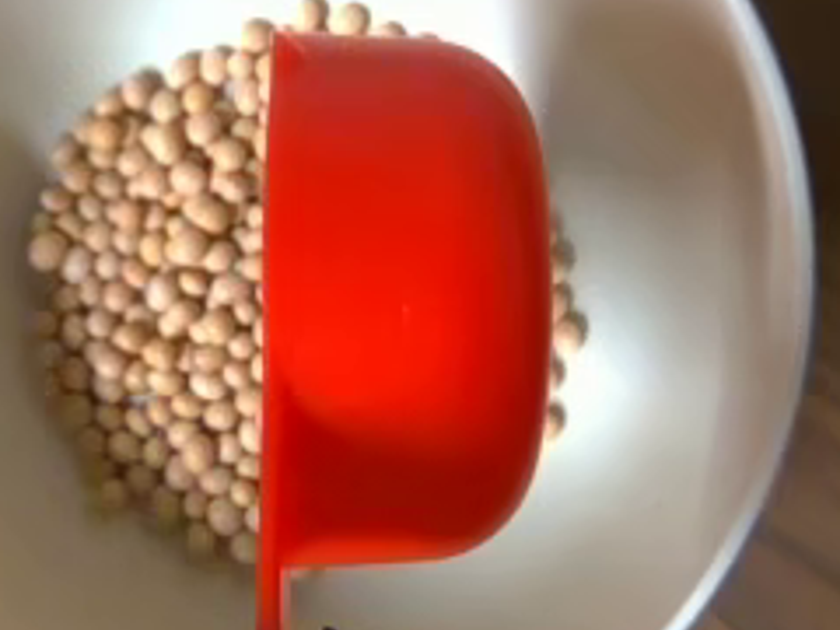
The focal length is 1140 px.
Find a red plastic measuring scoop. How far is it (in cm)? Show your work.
Location: (404, 208)
Opposite edges: (264, 391), (544, 396)
Apparent size = sqrt((544 - 264)^2 + (396 - 391)^2) = 280 px
Physical size: about 2.4 cm
Distance from the camera = focal length * physical size / apparent size = 1140 * 2.4 / 280 = 9.8 cm
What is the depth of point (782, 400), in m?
0.147
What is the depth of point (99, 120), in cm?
23.0
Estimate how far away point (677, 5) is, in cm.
16.0
